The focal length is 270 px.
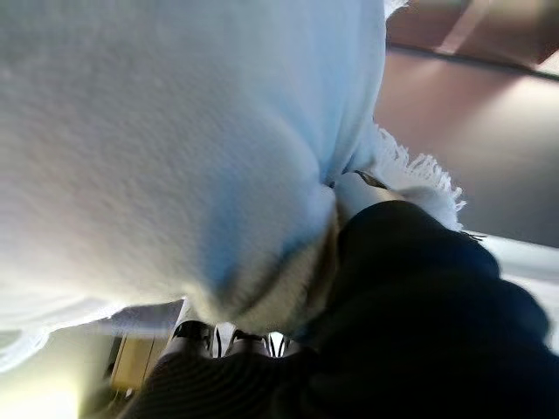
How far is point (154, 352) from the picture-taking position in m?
1.187

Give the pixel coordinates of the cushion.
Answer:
(158, 130)
